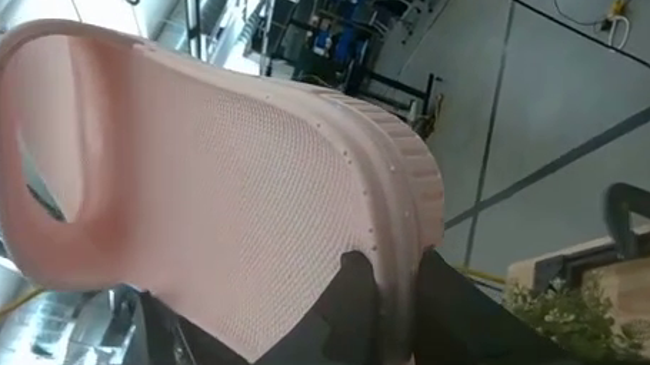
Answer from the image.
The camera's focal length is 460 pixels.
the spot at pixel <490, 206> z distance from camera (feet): 9.7
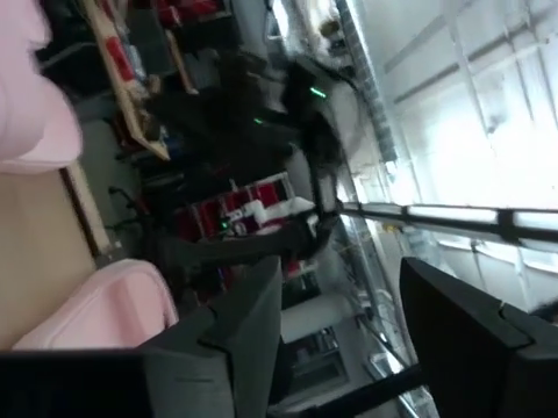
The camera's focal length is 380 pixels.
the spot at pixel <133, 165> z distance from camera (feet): 13.9
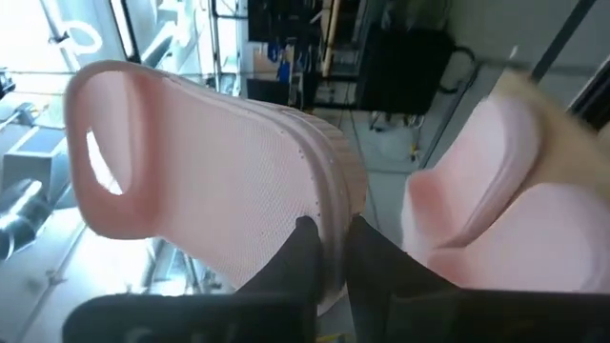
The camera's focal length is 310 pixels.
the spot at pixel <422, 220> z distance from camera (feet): 1.1
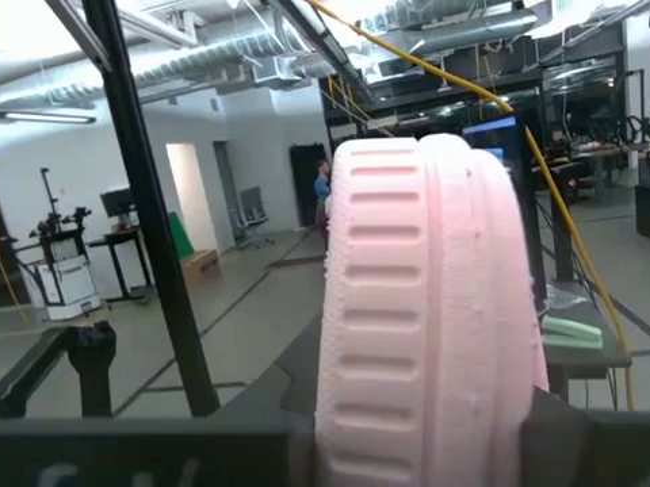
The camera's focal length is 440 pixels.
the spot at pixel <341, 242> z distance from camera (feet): 0.2
